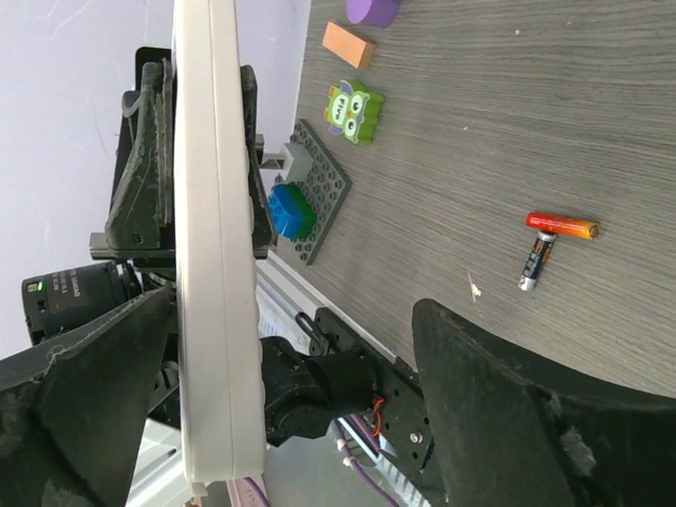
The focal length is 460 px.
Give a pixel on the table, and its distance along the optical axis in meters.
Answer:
[532,106], 0.322 meters

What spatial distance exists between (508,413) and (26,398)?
0.272 ft

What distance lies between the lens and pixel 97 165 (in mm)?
535

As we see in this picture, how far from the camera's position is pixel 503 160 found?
0.343m

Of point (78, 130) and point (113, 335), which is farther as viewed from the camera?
point (78, 130)

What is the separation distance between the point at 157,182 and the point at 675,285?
0.892 feet

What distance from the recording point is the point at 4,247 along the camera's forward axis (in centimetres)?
51.3

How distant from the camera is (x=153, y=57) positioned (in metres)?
0.260

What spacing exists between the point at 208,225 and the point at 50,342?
0.155 feet

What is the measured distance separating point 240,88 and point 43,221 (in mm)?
509

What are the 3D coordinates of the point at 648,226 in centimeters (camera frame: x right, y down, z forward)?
(17.4, -1.5, 27.2)

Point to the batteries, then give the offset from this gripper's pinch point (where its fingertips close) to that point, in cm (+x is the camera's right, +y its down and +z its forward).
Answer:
[562, 226], offset (15.8, -3.4, 15.3)

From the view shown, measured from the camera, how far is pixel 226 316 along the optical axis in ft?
0.377

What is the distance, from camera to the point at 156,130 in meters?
0.142

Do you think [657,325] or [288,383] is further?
[288,383]

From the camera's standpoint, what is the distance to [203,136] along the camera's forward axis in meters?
0.129

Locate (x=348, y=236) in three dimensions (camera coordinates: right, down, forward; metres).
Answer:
(0.009, -0.019, 0.501)

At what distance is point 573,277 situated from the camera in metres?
0.307

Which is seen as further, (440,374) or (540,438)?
(440,374)
